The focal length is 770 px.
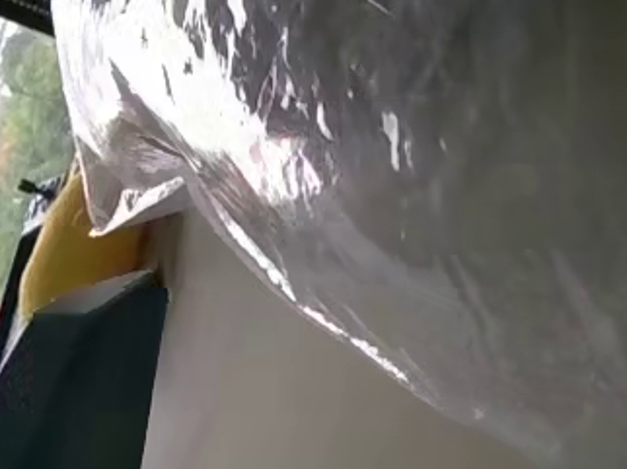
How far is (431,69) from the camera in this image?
0.086 metres

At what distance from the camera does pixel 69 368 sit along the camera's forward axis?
73 mm

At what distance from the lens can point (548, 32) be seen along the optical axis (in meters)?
0.075

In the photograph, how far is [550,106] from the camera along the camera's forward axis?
0.076 m

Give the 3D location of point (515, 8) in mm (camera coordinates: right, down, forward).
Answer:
(20, -23, 77)

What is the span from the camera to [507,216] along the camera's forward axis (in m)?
0.082

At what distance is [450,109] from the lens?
0.085 metres

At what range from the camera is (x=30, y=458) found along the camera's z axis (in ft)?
0.216

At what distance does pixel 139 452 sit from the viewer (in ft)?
0.296

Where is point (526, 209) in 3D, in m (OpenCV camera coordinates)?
(0.022, -0.003, 0.080)

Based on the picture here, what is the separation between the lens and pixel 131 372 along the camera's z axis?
87 millimetres
